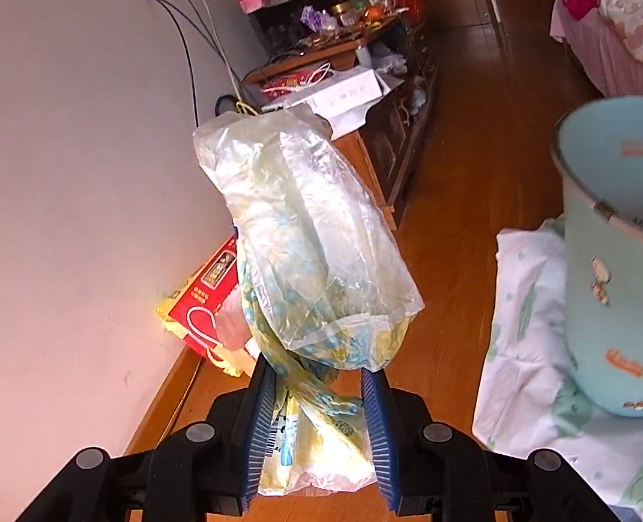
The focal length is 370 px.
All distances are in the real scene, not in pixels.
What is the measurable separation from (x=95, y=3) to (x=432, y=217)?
1235 millimetres

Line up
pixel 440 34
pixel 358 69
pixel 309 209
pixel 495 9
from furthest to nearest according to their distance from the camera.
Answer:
pixel 440 34, pixel 495 9, pixel 358 69, pixel 309 209

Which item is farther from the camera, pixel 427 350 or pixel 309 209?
pixel 427 350

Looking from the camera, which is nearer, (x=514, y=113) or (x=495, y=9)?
(x=514, y=113)

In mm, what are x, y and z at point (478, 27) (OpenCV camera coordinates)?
(1605, -2408, 3001)

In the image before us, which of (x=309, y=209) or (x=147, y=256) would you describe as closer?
(x=309, y=209)

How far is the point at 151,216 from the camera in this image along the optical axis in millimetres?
947

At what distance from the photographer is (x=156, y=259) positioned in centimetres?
96.2

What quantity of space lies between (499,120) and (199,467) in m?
1.750

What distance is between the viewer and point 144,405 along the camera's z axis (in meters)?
0.891

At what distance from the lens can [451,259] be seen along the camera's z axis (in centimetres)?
98.9

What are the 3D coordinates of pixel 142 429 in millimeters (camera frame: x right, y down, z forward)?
(-492, 461, 858)

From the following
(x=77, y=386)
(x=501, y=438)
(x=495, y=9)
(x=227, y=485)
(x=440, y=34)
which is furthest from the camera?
(x=440, y=34)

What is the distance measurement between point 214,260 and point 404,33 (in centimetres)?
145.1

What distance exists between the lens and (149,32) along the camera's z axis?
0.885 m

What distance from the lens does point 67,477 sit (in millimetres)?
51

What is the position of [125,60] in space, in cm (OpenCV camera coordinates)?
(-55.1, -57.4, 83.0)

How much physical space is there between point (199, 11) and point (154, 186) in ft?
2.194

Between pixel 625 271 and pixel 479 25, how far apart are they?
404.7 cm

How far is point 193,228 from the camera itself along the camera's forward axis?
1.072 meters

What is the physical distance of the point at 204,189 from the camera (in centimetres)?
110.9

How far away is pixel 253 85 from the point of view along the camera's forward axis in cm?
126.8

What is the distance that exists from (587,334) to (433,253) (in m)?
0.803
